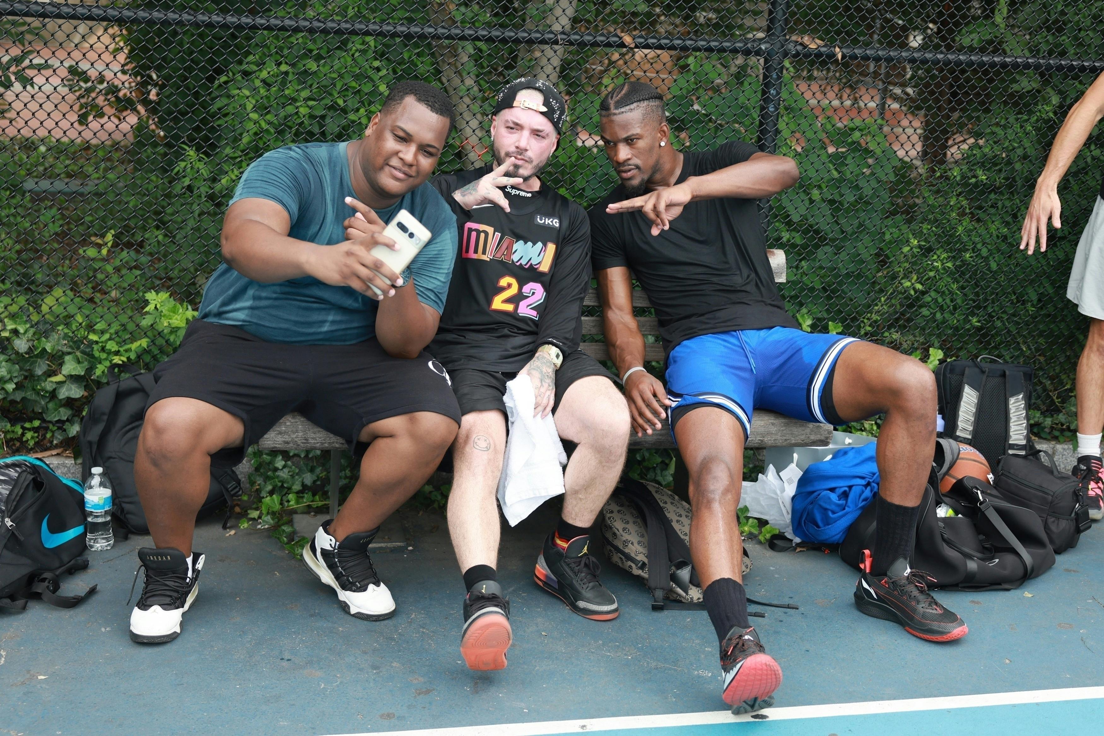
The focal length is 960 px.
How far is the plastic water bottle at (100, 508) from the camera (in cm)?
346.3
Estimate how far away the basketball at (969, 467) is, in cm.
391.6
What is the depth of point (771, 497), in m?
4.004
